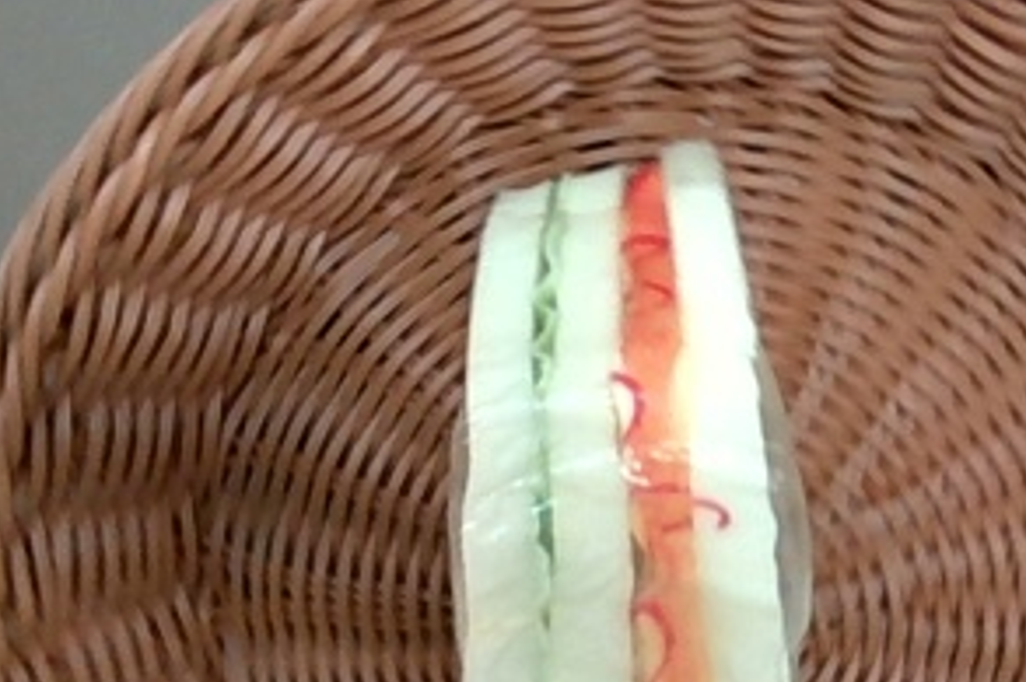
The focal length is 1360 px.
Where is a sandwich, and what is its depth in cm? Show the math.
Pixel: (618, 575)
Endpoints: (453, 584), (810, 579)
Size in pixels = sqrt((810 - 453)^2 + (584 - 579)^2) = 357 px
Actual size ≈ 5.6 cm
Distance from the camera = focal length * actual size / size in pixels = 1360 * 5.6 / 357 = 21.3 cm
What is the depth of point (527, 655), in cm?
19.9
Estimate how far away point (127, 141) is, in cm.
23.9
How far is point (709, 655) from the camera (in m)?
0.20
